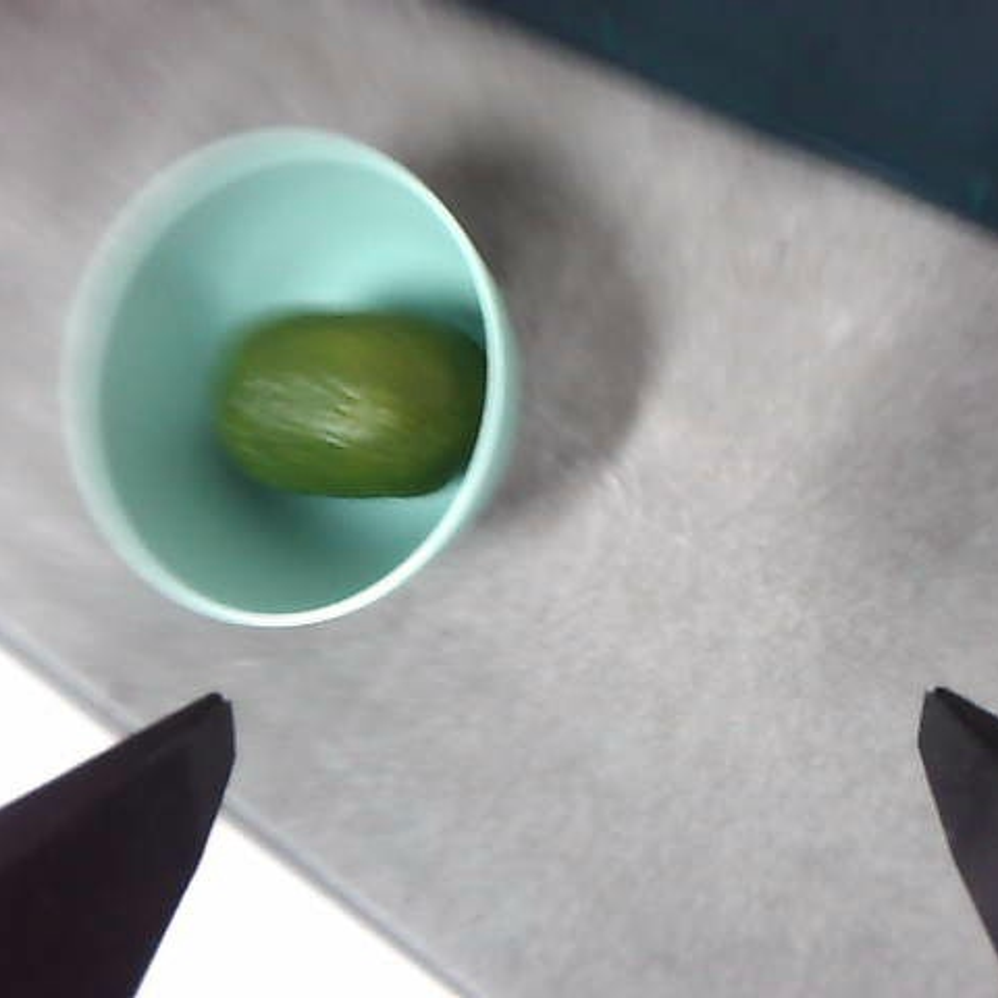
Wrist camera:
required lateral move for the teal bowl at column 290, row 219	left
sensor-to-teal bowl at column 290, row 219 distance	25.5 cm
